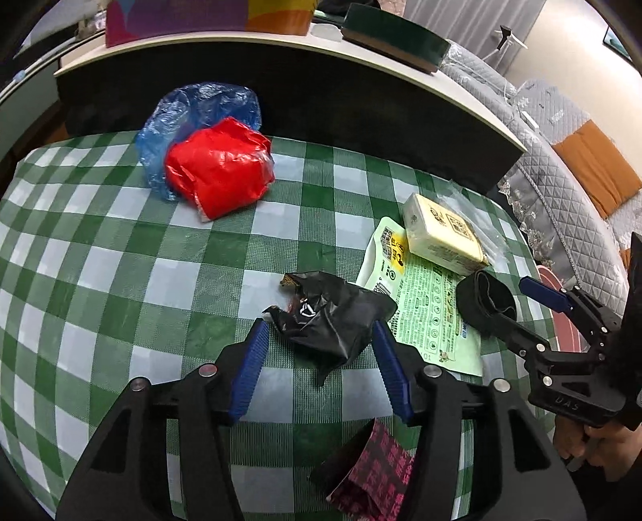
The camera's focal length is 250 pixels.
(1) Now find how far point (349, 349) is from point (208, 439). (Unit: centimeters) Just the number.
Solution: 8.0
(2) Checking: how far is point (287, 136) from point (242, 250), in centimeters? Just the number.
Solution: 13.5
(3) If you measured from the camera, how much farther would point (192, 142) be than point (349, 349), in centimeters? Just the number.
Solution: 2.5
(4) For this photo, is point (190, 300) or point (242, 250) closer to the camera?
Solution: point (190, 300)
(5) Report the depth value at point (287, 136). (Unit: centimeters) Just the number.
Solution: 21.8
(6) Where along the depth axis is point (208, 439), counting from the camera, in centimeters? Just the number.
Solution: 4.5
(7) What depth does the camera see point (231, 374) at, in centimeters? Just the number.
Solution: 7.3
